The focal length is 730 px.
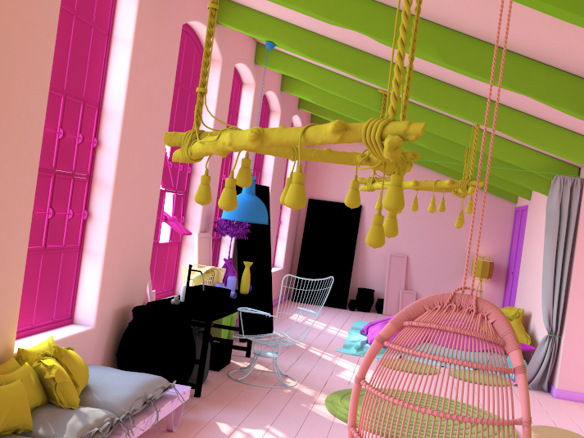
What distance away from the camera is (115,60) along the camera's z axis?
6.03 metres

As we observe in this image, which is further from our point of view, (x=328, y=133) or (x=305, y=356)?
(x=305, y=356)

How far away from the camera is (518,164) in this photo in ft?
31.0

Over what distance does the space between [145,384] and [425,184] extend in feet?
15.3

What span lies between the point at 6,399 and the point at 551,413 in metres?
6.26

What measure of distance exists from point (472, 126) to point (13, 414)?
23.5 feet

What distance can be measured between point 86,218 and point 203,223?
2752 millimetres

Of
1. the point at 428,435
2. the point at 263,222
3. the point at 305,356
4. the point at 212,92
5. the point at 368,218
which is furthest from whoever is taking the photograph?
the point at 368,218

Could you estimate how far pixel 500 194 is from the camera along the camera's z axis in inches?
585

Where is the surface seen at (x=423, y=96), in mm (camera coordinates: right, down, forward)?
(1397, -1301, 7648)

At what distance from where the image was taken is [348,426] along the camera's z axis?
3.28m

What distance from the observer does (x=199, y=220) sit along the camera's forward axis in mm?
8587

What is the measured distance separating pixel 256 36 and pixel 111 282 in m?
3.28

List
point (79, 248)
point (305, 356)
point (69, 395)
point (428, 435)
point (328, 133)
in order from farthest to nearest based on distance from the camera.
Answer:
point (305, 356), point (428, 435), point (79, 248), point (69, 395), point (328, 133)

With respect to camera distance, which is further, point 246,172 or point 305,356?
point 305,356

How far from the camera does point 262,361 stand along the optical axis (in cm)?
891

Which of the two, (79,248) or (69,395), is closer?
(69,395)

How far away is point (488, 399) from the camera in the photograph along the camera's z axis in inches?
115

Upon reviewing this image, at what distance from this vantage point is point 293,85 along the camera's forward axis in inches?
471

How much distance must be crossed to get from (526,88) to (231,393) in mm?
4022

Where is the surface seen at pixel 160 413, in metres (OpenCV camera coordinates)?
(-0.97, 1.43, 5.39)

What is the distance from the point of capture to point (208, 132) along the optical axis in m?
4.38

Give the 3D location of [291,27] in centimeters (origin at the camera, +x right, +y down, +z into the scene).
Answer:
(-1, -208, 789)
